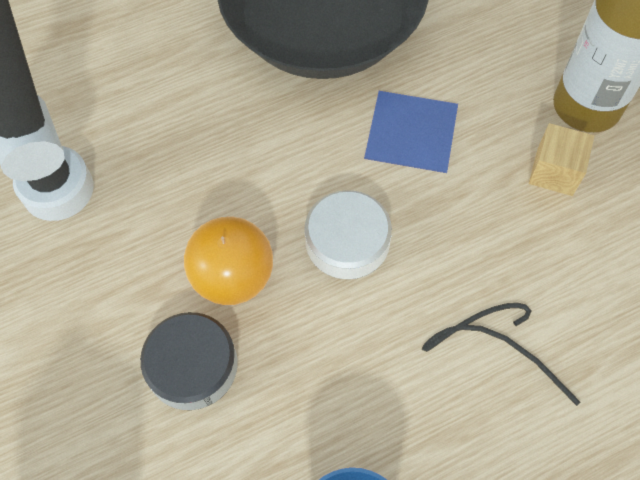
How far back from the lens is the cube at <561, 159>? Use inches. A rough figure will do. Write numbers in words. Thirty inches
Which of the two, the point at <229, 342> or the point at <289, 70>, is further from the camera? The point at <289, 70>
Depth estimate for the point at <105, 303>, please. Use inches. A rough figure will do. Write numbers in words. Thirty inches
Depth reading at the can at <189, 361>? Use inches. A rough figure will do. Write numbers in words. Twenty-seven inches
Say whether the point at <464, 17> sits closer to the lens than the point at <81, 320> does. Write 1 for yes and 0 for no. 0
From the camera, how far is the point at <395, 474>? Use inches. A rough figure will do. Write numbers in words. Twenty-seven inches
